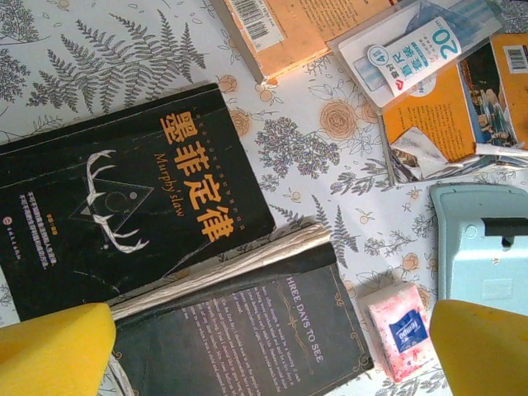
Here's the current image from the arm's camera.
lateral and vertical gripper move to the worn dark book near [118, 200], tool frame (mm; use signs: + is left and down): 124, 44
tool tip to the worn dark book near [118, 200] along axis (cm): 16.6
